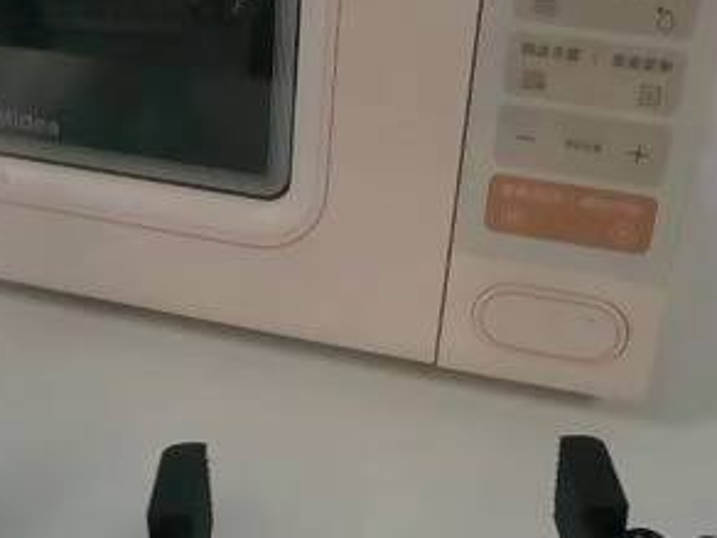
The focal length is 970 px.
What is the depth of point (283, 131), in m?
0.366
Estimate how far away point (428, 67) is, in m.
0.338
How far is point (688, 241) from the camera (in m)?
0.523
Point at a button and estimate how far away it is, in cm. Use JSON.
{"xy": [521, 318], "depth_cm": 36.4}
